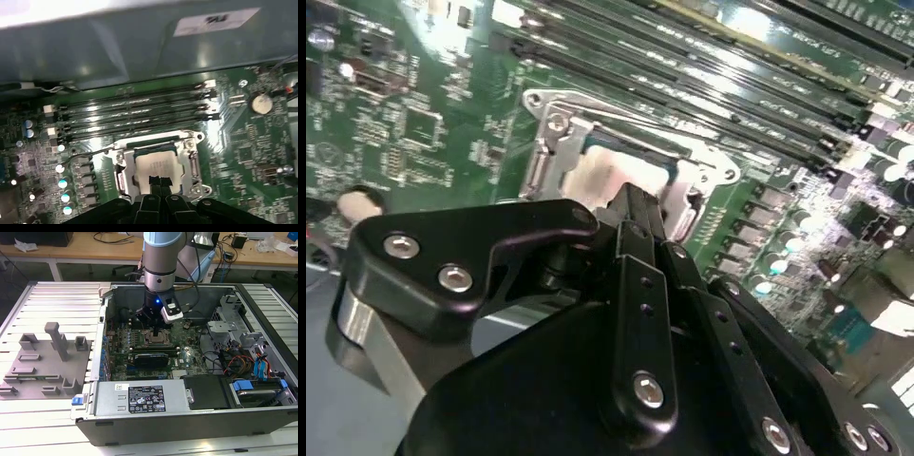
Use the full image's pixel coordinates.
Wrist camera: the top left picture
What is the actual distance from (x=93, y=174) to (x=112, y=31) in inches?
6.04

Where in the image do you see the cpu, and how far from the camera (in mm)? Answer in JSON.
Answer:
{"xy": [156, 163], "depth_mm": 179}

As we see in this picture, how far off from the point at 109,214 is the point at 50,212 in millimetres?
124

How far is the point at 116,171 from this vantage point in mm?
180

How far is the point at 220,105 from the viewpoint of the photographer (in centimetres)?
18.8

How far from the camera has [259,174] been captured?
0.629ft

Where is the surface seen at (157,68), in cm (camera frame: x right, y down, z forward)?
(0.7, -3.6, 14.4)

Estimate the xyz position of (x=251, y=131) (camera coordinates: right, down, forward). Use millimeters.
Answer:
(106, 18, 190)

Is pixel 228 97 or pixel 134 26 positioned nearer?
pixel 134 26

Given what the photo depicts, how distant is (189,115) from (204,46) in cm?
9.2

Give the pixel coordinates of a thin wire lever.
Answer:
[89,153]

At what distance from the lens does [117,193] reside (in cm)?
18.6

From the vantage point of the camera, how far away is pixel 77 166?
18.4cm

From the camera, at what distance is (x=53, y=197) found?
185 mm

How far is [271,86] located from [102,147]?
18.5cm

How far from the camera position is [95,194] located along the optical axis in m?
0.184

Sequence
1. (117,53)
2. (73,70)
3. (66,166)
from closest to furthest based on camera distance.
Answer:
(117,53) → (73,70) → (66,166)

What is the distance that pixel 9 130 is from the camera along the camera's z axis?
0.596 ft
